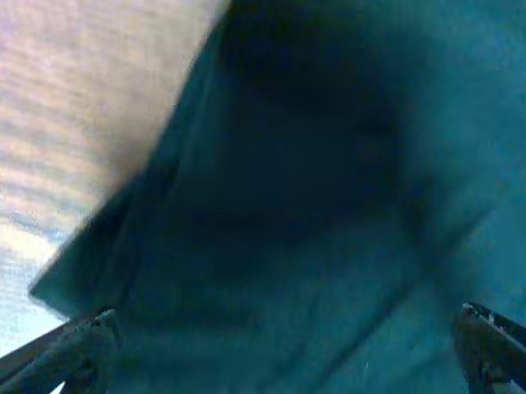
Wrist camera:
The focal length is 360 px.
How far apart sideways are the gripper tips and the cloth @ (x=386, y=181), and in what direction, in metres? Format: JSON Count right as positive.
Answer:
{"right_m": 0.050}
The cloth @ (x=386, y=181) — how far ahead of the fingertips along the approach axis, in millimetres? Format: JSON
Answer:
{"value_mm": 94}
